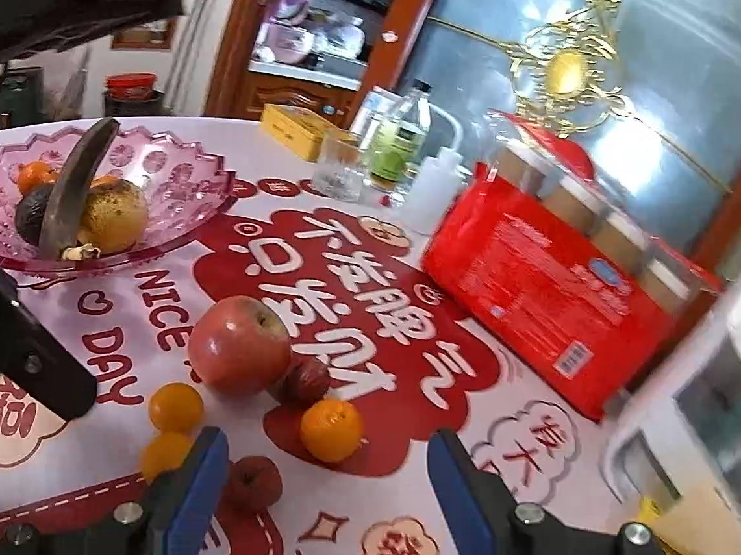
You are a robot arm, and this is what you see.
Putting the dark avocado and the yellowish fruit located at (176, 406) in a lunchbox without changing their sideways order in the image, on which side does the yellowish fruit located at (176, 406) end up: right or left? right
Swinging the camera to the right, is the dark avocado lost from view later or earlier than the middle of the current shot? earlier
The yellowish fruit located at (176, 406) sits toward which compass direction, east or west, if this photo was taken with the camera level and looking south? east
